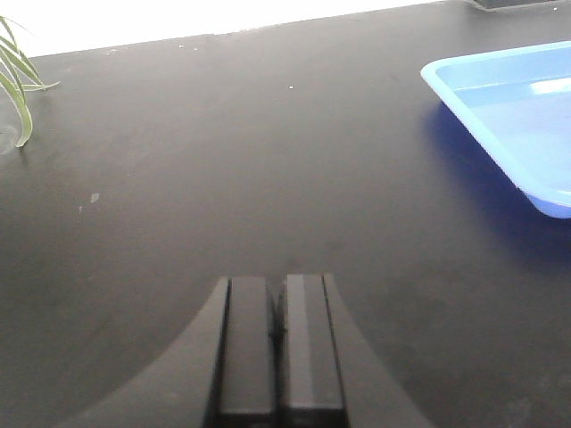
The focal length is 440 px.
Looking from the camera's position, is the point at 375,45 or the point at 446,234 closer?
the point at 446,234

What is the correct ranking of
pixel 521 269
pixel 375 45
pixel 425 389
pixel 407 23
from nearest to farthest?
pixel 425 389
pixel 521 269
pixel 375 45
pixel 407 23

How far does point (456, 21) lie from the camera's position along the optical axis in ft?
2.182

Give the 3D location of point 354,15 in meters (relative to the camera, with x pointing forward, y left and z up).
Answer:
(0.763, -0.135, 0.314)

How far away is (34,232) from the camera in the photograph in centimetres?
36.8

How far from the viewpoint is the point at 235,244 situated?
0.323m

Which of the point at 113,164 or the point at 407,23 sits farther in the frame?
the point at 407,23

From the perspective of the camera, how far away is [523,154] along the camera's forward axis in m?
0.361

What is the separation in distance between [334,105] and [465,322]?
0.301m

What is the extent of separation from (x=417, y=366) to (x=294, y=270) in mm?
97

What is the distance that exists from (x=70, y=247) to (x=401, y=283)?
25.1 cm

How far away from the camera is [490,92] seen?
45.5 cm

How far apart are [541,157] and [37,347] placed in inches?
15.38

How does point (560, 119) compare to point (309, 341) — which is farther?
point (560, 119)

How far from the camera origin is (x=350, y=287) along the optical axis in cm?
27.6

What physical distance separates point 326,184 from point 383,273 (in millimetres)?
109

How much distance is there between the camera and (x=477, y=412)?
207 millimetres

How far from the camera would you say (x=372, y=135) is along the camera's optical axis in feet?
1.390

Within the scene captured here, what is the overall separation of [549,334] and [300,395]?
0.715ft

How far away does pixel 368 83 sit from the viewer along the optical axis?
525mm

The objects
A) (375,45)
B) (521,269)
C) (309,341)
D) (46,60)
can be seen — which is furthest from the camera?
(46,60)

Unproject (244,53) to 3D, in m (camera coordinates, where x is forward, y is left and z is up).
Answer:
(0.678, 0.051, 0.222)

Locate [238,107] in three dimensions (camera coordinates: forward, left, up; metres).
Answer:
(0.520, 0.045, 0.106)
